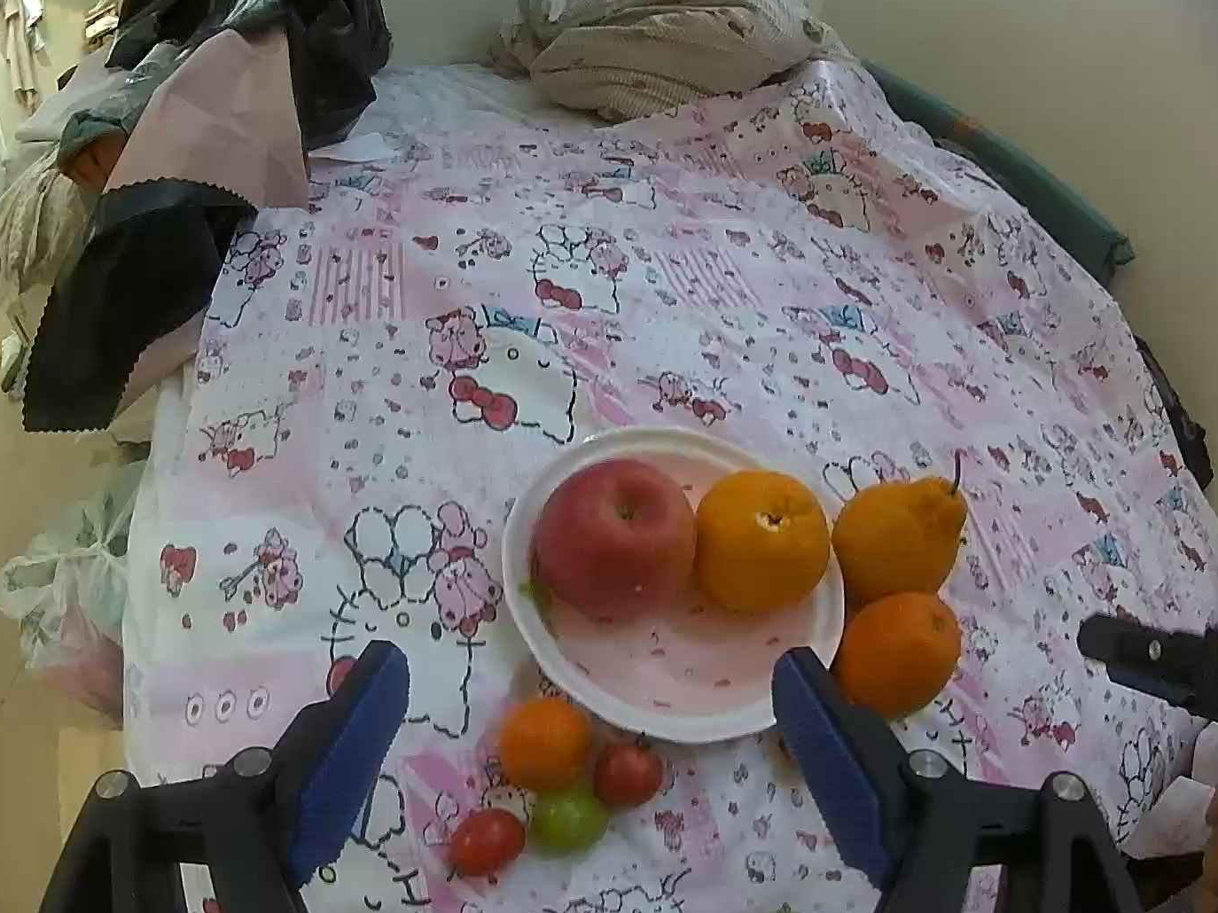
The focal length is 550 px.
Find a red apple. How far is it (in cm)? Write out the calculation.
Position in the image: (614, 537)
Endpoints: (532, 539), (695, 539)
Span in pixels = 695 - 532 = 163 px
Actual span ≈ 8.3 cm
Depth = focal length · actual span / span in pixels = 550 · 8.3 / 163 = 28.0 cm
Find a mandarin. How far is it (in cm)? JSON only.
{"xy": [543, 743], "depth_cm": 22.2}
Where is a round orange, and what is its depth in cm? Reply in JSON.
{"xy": [898, 652], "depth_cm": 24.5}
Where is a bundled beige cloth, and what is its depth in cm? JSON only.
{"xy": [666, 54], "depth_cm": 63.5}
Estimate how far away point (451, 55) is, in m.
1.040
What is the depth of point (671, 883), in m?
0.216
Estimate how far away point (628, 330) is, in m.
0.442
